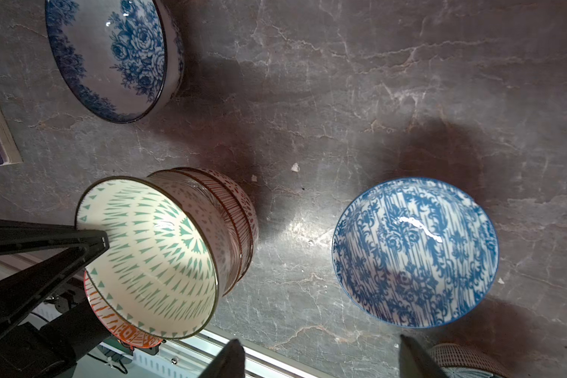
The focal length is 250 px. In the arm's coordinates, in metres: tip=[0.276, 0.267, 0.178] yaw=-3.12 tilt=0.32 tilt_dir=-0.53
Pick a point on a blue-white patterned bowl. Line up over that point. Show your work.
Blue-white patterned bowl: at (414, 251)
Going straight down, the gripper lands at: (362, 222)
Error right in the image ≈ 0.048 m
Error up in the image ≈ -0.026 m
Image right, in the arm's axes = (cos(yaw), sin(yaw)) = (cos(-3.12), sin(-3.12)) = (-1.000, -0.022)
Image up, in the arm's axes = (-sin(yaw), cos(yaw)) = (0.022, -1.000)
Move = error right × image right + error up × image up = 0.048 × (-1.000, -0.022) + (-0.026) × (0.022, -1.000) = (-0.049, 0.025) m
New position = tip + move = (0.276, 0.267) + (-0.049, 0.025) = (0.227, 0.292) m
Length of the move = √((-0.049)² + 0.025²) = 0.055 m
Lined up already (within 0.02 m)? 0.055 ≥ 0.02, so no
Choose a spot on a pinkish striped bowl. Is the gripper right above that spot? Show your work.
Pinkish striped bowl: at (241, 223)
Going straight down, the gripper lands at: (362, 222)
Error right in the image ≈ -0.091 m
Error up in the image ≈ 0.008 m
Image right, in the arm's axes = (cos(yaw), sin(yaw)) = (cos(-3.12), sin(-3.12)) = (-1.000, -0.022)
Image up, in the arm's axes = (-sin(yaw), cos(yaw)) = (0.022, -1.000)
Move = error right × image right + error up × image up = -0.091 × (-1.000, -0.022) + 0.008 × (0.022, -1.000) = (0.091, -0.006) m
New position = tip + move = (0.276, 0.267) + (0.091, -0.006) = (0.367, 0.261) m
Length of the move = √(0.091² + (-0.006)²) = 0.091 m
Lined up (within 0.02 m)? 0.091 ≥ 0.02, so no
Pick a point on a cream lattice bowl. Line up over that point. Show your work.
Cream lattice bowl: at (149, 258)
Going straight down, the gripper lands at: (362, 222)
Error right in the image ≈ -0.180 m
Error up in the image ≈ -0.028 m
Image right, in the arm's axes = (cos(yaw), sin(yaw)) = (cos(-3.12), sin(-3.12)) = (-1.000, -0.022)
Image up, in the arm's axes = (-sin(yaw), cos(yaw)) = (0.022, -1.000)
Move = error right × image right + error up × image up = -0.180 × (-1.000, -0.022) + (-0.028) × (0.022, -1.000) = (0.179, 0.032) m
New position = tip + move = (0.276, 0.267) + (0.179, 0.032) = (0.455, 0.299) m
Length of the move = √(0.179² + 0.032²) = 0.182 m
Lined up already (within 0.02 m)? 0.182 ≥ 0.02, so no
